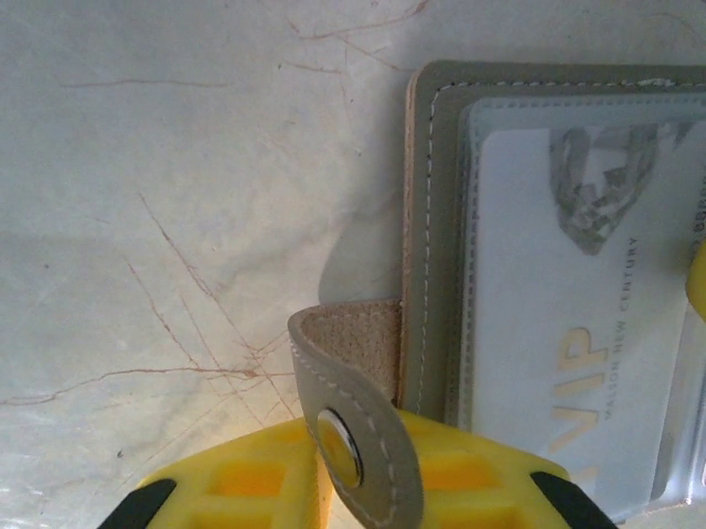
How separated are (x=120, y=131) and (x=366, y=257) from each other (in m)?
0.045

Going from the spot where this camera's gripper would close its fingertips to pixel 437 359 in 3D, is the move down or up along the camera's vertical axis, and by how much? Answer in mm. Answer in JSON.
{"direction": "up", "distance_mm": 17}

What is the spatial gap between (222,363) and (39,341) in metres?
0.031

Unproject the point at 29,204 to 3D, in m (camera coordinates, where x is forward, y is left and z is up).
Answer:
(0.068, 0.050, 0.010)

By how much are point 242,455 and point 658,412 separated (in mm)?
91

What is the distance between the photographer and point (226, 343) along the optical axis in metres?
0.080

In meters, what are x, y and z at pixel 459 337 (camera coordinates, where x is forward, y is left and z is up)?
(0.079, -0.021, -0.013)

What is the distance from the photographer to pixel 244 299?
0.078 meters

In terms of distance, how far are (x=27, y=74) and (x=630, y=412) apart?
128 mm

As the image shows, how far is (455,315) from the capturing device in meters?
0.079

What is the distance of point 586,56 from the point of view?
75 millimetres

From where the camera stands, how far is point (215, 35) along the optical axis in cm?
6.5

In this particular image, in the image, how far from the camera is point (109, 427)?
81 millimetres

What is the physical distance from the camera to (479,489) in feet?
0.194

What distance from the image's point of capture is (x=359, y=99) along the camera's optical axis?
0.071m

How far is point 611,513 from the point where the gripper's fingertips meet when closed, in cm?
6.7

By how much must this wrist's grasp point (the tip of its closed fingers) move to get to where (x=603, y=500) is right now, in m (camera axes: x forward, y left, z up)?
(0.007, -0.059, -0.019)

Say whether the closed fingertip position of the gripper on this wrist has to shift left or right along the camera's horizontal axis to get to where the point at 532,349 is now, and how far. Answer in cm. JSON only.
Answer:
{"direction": "right", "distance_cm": 3.4}

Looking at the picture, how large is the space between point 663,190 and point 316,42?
0.226ft

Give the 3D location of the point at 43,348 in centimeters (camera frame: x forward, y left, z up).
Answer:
(7.5, 5.3, -1.5)

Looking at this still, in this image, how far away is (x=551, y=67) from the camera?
0.074 meters

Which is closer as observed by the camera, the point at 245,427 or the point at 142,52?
the point at 142,52

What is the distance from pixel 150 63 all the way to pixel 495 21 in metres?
0.055
